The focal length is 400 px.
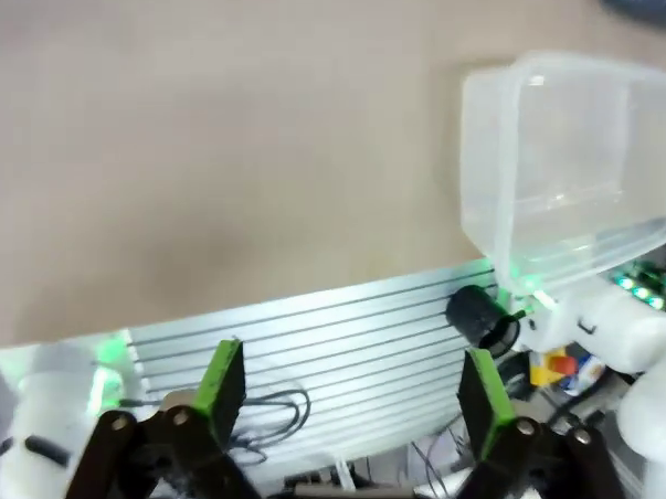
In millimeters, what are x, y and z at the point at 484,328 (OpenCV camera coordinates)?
(229, 119, 570)

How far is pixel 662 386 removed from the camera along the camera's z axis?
0.366 m

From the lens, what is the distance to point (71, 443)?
35.9 cm

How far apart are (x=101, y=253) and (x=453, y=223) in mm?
341

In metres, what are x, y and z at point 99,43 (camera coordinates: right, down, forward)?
(-0.182, -0.162, 0.246)

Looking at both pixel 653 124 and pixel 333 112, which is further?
pixel 653 124

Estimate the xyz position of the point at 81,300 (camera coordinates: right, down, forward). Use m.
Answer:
(-0.234, 0.047, 0.319)

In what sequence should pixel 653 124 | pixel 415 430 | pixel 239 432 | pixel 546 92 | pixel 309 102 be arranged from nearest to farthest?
1. pixel 309 102
2. pixel 546 92
3. pixel 653 124
4. pixel 239 432
5. pixel 415 430

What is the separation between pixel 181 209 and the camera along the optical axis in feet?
1.042

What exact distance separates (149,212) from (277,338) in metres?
0.311

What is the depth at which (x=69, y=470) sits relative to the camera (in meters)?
0.327

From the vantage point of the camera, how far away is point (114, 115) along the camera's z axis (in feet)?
0.894

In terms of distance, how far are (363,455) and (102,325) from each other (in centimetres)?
59.5

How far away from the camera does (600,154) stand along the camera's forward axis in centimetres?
42.3

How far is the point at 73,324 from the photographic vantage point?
324mm

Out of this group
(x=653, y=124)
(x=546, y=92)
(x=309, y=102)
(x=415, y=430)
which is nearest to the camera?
(x=309, y=102)

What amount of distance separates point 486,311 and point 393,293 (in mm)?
148

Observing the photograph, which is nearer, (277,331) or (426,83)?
(426,83)

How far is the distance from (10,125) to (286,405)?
552mm

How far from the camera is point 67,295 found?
312 millimetres

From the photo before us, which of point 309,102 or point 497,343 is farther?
point 497,343

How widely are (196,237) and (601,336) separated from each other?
0.552 metres

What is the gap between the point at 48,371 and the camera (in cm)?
41.7
